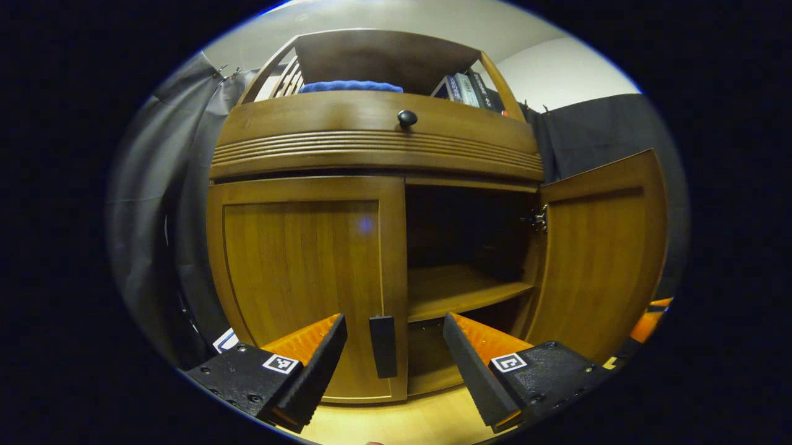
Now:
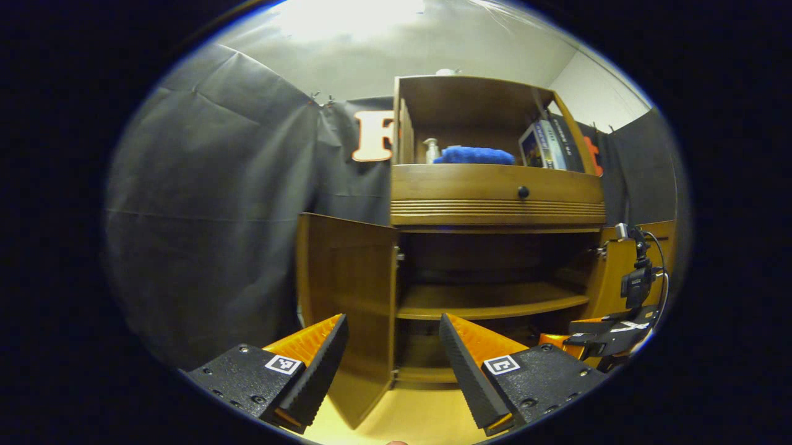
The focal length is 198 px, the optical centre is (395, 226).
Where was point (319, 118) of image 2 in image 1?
[217, 90]
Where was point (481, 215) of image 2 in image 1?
[329, 152]
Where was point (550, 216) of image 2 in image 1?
[459, 158]
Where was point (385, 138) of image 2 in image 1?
hidden
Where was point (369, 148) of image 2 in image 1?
hidden
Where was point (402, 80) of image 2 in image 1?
[300, 38]
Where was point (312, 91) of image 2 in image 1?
[221, 64]
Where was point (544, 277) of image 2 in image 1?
[461, 259]
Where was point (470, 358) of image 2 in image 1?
on the gripper
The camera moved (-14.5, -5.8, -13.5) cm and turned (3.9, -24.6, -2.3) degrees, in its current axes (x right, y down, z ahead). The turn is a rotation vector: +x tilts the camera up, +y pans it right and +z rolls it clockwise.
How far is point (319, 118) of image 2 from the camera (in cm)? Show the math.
Match in image 1: (217, 90)
Lens distortion: too large to triangulate
Estimated depth ≈ 80.3 cm
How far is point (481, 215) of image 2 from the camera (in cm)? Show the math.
Match in image 1: (329, 152)
Lens distortion: too large to triangulate
Estimated depth ≈ 35.5 cm
